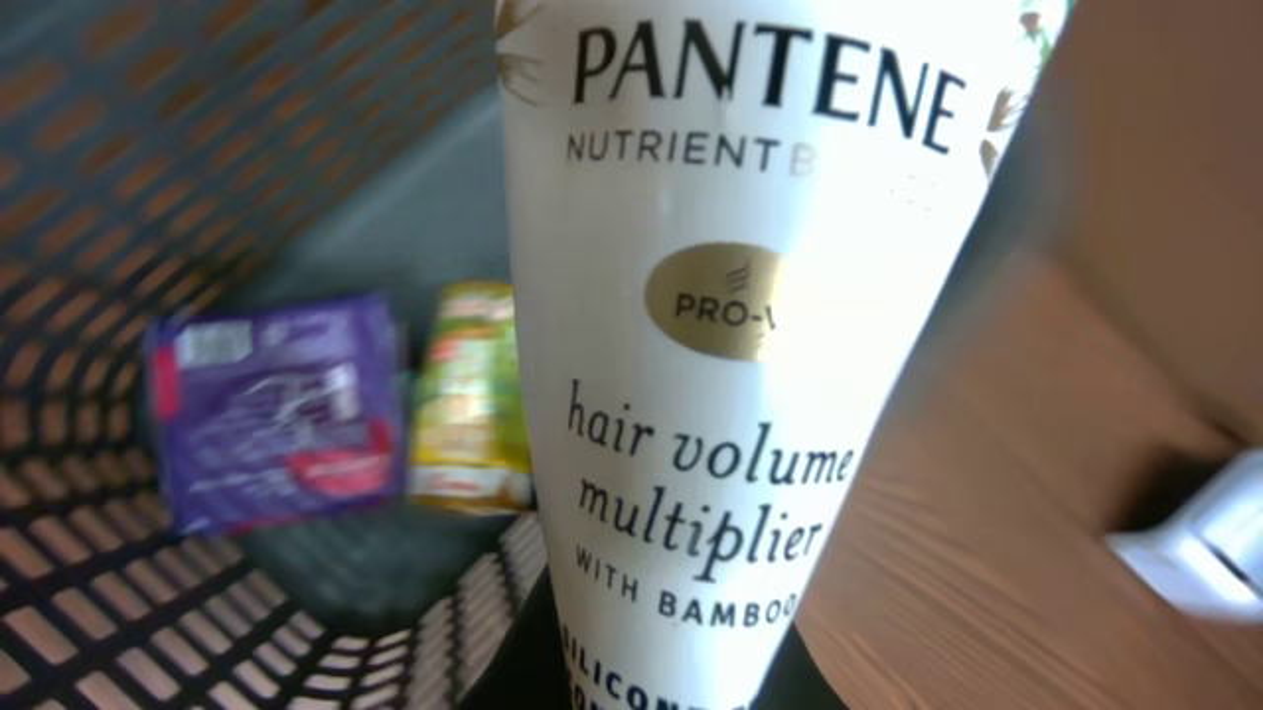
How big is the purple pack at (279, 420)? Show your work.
True size ~ 11.7 cm
Opposite edges: (266, 312), (292, 517)
Size in the image = sqrt((292 - 266)**2 + (517 - 312)**2) = 207 px
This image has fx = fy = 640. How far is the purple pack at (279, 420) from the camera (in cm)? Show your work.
Depth = focal length * true size / size in the image = 640 * 11.7 / 207 = 36.2 cm
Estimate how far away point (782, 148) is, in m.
0.04
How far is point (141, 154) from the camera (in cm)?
27.7
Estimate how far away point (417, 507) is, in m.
0.42
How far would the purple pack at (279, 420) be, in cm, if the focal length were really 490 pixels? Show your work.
Depth = focal length * true size / size in the image = 490 * 11.7 / 207 = 27.7 cm
